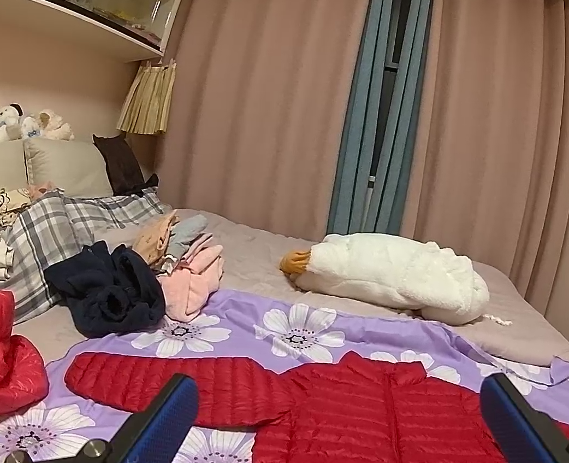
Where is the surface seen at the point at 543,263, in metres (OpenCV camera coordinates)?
(1.311, 0.120, 1.340)

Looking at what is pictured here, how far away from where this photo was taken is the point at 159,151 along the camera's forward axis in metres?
1.769

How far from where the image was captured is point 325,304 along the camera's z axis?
879 millimetres

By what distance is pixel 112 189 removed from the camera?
1391mm

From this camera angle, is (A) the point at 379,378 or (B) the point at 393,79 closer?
(A) the point at 379,378

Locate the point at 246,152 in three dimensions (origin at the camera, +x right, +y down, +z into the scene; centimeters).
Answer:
(-20.1, -40.3, 168.5)

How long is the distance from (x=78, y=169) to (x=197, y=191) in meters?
0.685

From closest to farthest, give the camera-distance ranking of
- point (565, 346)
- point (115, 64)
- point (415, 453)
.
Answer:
point (415, 453) < point (565, 346) < point (115, 64)

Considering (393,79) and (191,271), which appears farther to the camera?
(393,79)

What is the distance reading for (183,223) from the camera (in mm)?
995

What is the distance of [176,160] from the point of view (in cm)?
176.3

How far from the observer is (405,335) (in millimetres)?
768

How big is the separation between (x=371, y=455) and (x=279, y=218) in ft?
4.462

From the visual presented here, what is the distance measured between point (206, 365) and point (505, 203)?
1.509 meters

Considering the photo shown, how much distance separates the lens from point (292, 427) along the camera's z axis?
455 mm

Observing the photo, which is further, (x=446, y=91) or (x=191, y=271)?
(x=446, y=91)

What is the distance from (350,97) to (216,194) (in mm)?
837

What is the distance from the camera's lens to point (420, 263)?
0.861 m

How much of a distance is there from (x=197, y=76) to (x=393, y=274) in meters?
1.501

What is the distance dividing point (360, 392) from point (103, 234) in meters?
0.937

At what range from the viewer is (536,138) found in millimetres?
1301

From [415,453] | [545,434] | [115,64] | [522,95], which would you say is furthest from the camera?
[115,64]

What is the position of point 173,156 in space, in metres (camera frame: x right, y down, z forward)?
(-0.618, -0.422, 1.762)
